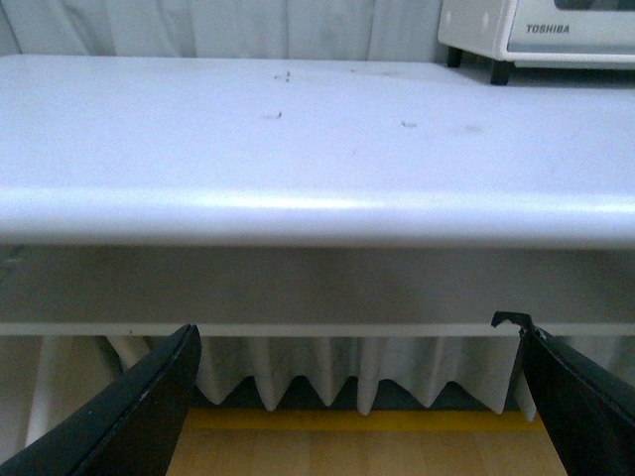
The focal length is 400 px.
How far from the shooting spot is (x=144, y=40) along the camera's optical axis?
0.57 metres

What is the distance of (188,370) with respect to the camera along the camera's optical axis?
0.09 meters

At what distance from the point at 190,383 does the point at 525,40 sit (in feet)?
1.57

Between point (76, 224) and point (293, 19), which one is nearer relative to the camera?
point (76, 224)

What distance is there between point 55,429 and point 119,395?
11 millimetres

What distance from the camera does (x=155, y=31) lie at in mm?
569

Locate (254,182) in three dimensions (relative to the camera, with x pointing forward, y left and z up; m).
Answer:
(0.237, 0.038, 0.036)

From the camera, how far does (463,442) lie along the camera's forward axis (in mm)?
875

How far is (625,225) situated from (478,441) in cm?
81.9

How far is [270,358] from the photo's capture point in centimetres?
84.5

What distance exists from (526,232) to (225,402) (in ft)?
2.79

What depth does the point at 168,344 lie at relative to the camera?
0.09 meters

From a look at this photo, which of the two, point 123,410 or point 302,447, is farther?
point 302,447

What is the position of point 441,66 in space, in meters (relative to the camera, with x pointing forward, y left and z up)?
(0.578, -0.182, 0.260)

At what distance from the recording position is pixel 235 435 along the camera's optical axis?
877mm

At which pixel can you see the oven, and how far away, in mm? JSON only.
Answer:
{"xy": [541, 34], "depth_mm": 413}

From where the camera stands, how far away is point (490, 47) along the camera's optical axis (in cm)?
42.6

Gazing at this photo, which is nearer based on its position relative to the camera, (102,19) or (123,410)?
(123,410)
